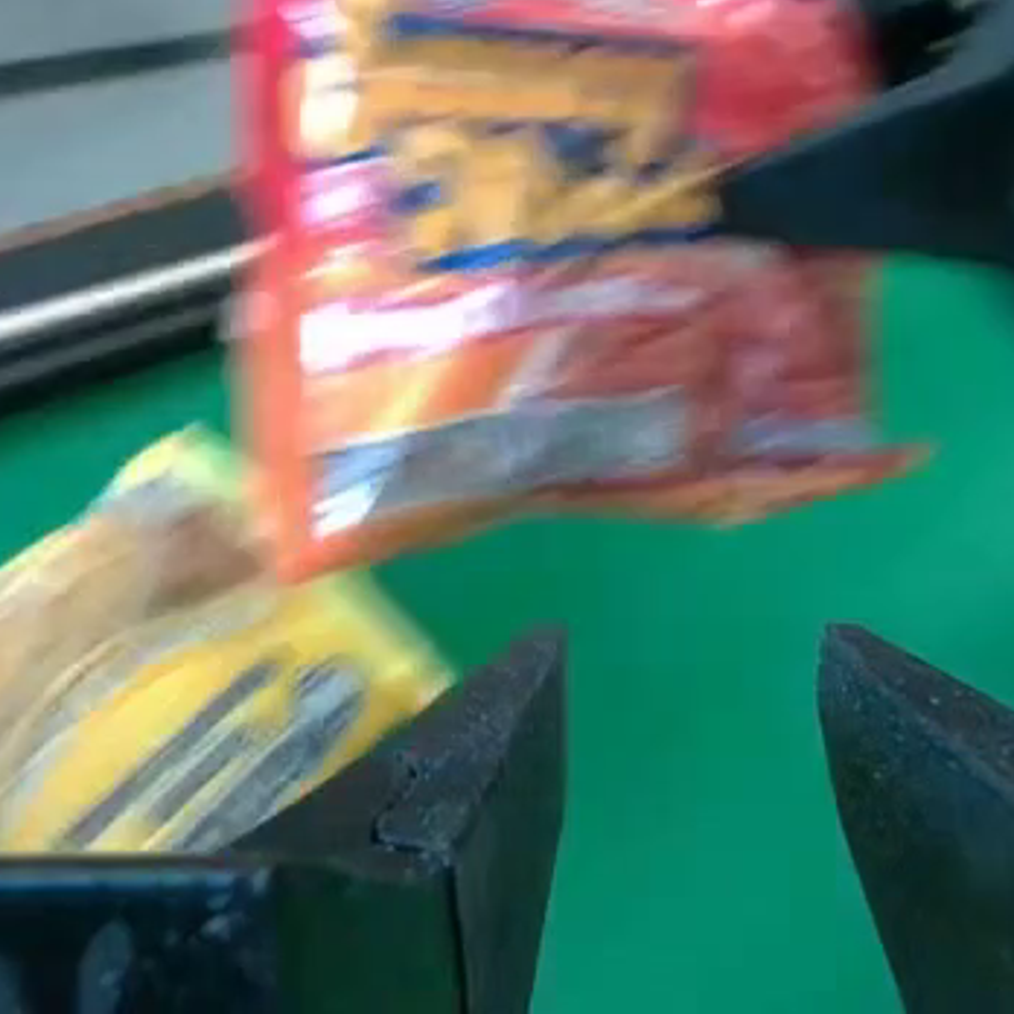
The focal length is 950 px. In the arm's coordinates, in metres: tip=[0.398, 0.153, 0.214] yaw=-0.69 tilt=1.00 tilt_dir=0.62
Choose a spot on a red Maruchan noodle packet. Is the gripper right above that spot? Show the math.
Red Maruchan noodle packet: at (523, 348)
Going straight down, the gripper lands at: (382, 950)
Gap right in the image ≈ -0.015 m (as if seen from straight overhead; perspective puts the point's pixel right of the landing spot)
Gap up in the image ≈ 0.072 m
Image right, in the arm's axes = (cos(yaw), sin(yaw)) = (cos(-0.69), sin(-0.69)) = (0.771, -0.637)
Image up, in the arm's axes = (-sin(yaw), cos(yaw)) = (0.637, 0.771)
Move = gap right × image right + gap up × image up = -0.015 × (0.771, -0.637) + 0.072 × (0.637, 0.771) = (0.034, 0.065) m
Target = tip + move = (0.398, 0.153) + (0.034, 0.065) = (0.432, 0.218) m
Length of the move = √(0.034² + 0.065²) = 0.073 m
Lined up (within 0.02 m)? 0.073 ≥ 0.02, so no
